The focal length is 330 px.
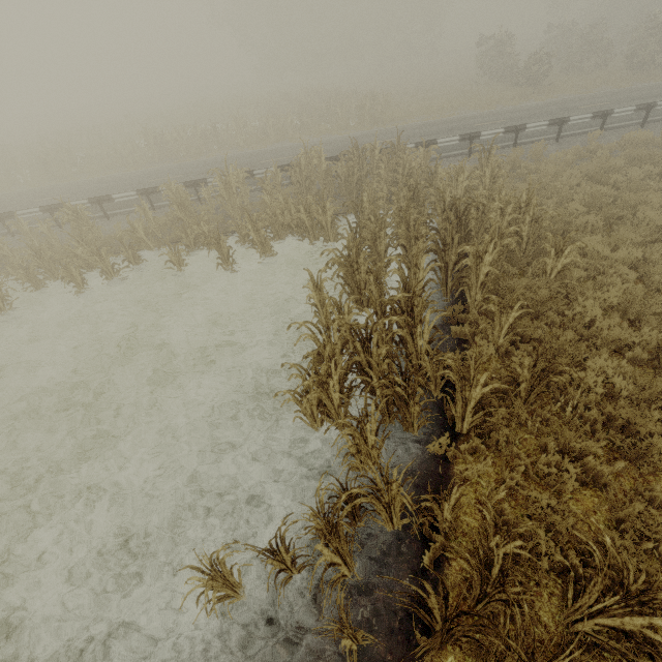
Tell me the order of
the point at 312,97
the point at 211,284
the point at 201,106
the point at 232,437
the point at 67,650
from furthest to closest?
the point at 201,106, the point at 312,97, the point at 211,284, the point at 232,437, the point at 67,650

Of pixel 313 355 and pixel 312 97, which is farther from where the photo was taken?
pixel 312 97

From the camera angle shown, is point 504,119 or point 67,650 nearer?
point 67,650

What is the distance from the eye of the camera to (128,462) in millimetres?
6227

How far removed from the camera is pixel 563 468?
13.6 ft

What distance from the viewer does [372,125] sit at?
2214 centimetres

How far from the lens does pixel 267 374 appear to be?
23.8 feet

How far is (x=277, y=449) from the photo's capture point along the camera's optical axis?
5762mm

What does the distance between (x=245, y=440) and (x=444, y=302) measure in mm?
5340

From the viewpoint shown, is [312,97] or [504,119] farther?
[312,97]

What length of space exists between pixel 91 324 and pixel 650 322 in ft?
44.7

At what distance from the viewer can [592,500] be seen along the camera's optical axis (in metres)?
4.37

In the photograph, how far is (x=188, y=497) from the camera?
5441 mm

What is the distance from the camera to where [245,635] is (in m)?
3.92

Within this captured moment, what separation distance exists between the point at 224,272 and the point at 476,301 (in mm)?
8079

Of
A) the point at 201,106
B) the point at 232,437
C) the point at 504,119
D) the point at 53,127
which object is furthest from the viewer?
the point at 53,127

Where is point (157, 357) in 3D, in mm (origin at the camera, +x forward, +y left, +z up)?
(8445, 4421, -673)

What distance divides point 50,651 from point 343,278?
7491 mm

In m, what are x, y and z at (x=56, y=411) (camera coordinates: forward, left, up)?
(7.48, 6.21, -1.81)

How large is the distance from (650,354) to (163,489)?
8702 mm

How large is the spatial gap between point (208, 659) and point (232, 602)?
0.70 m

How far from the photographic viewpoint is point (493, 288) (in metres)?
7.29
